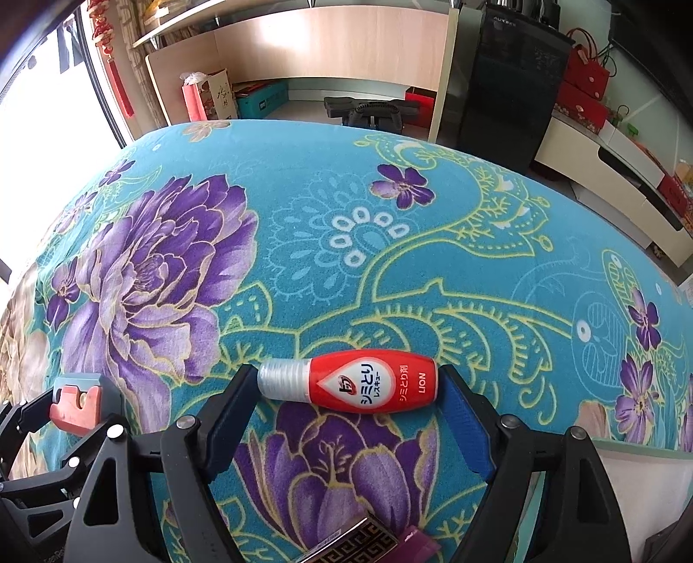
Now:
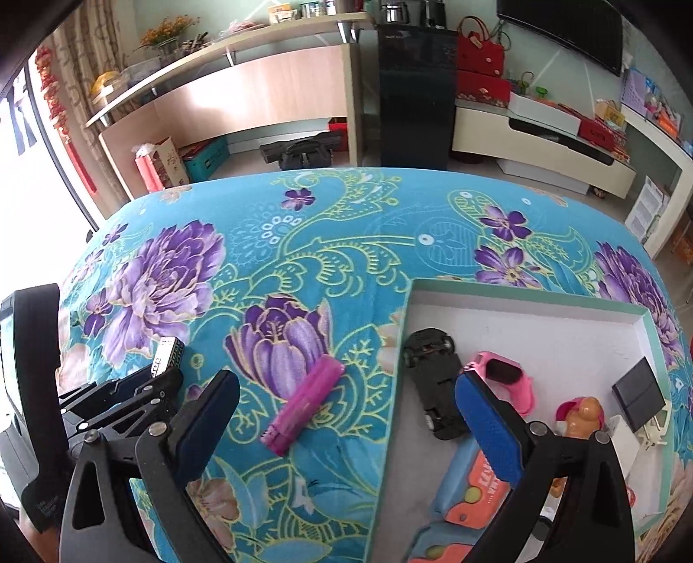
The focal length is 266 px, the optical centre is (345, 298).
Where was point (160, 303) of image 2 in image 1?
[134, 320]
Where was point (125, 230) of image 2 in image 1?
[129, 170]
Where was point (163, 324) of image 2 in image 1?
[133, 364]
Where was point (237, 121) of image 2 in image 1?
[303, 66]
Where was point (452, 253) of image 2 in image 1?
[604, 362]
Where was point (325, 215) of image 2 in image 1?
[450, 235]
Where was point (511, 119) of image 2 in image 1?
[601, 149]
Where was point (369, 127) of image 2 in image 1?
[448, 108]
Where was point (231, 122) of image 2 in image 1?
[296, 66]
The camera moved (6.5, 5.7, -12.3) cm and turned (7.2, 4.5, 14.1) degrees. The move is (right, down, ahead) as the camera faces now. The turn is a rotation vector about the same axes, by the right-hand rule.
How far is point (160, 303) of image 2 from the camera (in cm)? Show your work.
Same point in image 1: (134, 320)
Lens distortion: too large to triangulate
Depth ≈ 23.8 cm
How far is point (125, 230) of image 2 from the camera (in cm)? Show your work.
Same point in image 1: (129, 170)
Lens distortion: too large to triangulate
Depth ≈ 33.5 cm
